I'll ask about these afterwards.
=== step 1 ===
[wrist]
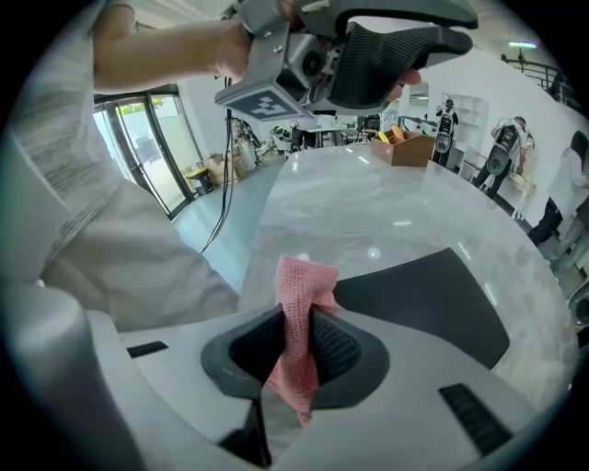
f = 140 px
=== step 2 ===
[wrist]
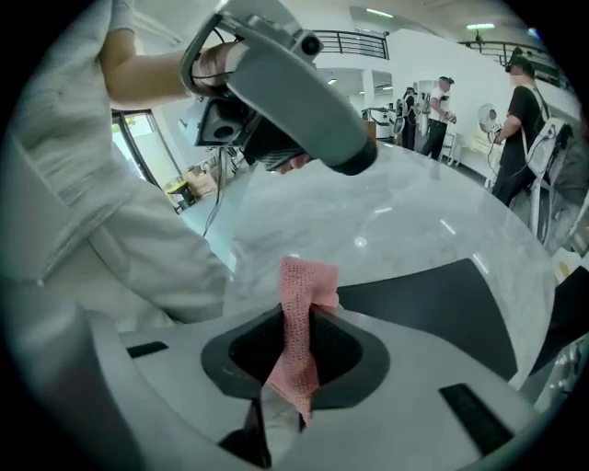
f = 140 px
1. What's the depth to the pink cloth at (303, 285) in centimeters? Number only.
10
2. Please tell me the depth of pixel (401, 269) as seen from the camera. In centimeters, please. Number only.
14
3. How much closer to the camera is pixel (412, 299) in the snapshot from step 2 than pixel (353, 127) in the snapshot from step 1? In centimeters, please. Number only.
169
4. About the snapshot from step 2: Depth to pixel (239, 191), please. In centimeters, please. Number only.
258
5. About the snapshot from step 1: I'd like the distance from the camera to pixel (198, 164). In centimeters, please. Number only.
276
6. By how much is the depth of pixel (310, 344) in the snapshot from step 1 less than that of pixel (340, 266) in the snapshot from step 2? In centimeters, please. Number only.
8
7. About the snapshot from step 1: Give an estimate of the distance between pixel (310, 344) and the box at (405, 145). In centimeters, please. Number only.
57
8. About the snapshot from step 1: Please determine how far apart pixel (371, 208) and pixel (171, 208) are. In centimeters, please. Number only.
330
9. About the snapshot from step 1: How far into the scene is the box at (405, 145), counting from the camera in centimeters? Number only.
34
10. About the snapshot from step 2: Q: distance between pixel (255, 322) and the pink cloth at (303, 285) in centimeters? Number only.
4
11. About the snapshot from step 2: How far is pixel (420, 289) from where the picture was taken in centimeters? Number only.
12
